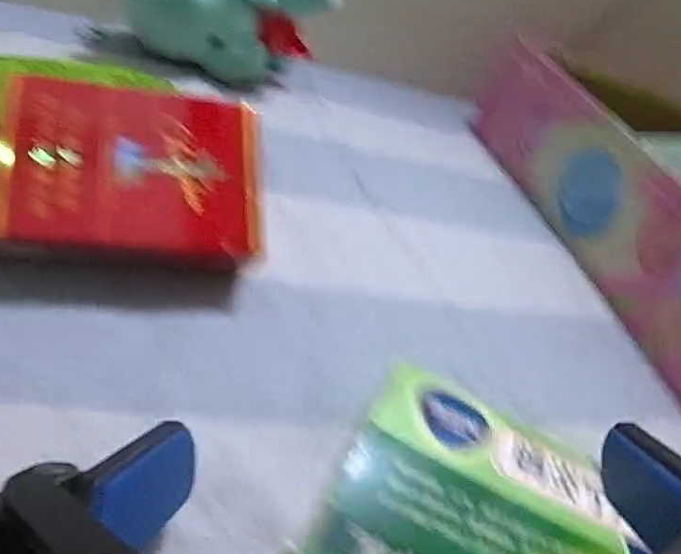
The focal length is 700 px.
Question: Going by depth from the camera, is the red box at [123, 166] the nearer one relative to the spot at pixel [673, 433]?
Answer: yes

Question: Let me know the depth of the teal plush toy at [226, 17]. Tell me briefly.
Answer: That's 0.336 m.

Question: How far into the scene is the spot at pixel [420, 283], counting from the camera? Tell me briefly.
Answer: 0.274 m, roughly.

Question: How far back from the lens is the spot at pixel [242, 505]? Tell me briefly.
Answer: I'd estimate 0.164 m.

